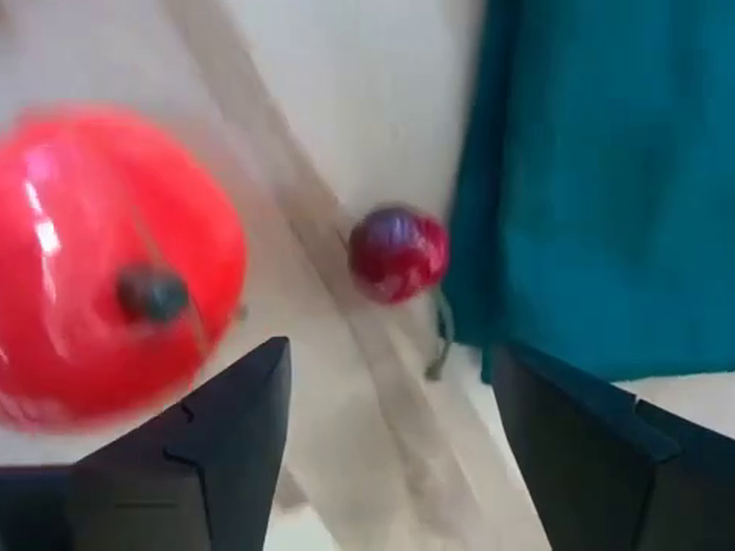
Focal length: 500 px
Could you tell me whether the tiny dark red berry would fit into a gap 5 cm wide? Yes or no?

yes

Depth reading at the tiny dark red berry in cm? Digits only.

11

